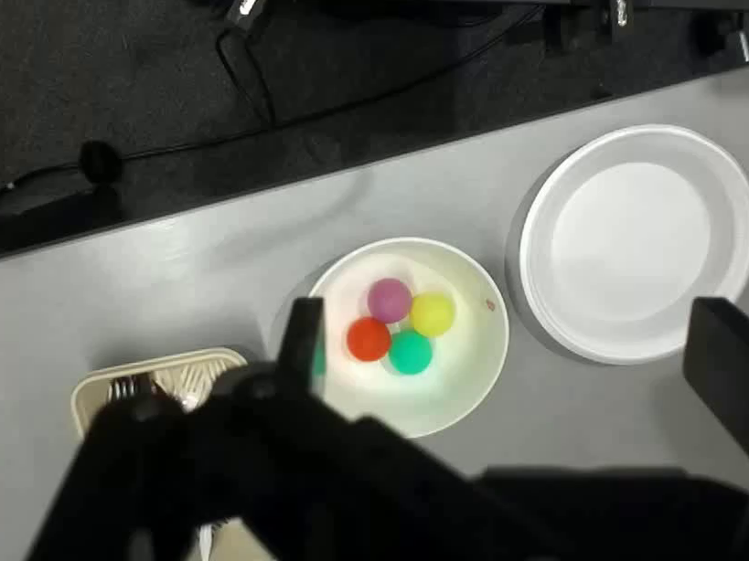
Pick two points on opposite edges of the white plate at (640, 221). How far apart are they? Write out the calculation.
Real size ~ 22.1 cm
Edges: (542, 325), (730, 156)
Size in pixels = sqrt((730 - 542)**2 + (325 - 156)**2) = 253 px
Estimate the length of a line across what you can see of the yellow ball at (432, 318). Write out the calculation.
Real size ~ 4.0 cm
Edges: (432, 292), (432, 337)
Size in pixels = 337 - 292 = 45 px
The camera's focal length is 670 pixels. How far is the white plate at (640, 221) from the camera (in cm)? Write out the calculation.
Distance from the camera = focal length * real size / size in pixels = 670 * 22.1 / 253 = 58.5 cm
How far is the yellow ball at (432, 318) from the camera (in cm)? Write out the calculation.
Distance from the camera = focal length * real size / size in pixels = 670 * 4.0 / 45 = 59.6 cm
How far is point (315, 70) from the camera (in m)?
1.34
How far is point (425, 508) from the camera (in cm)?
8.1
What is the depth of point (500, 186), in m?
0.61
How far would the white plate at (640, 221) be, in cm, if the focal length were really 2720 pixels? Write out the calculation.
Distance from the camera = focal length * real size / size in pixels = 2720 * 22.1 / 253 = 237.6 cm
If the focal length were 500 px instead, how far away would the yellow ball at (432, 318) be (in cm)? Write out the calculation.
Distance from the camera = focal length * real size / size in pixels = 500 * 4.0 / 45 = 44.4 cm
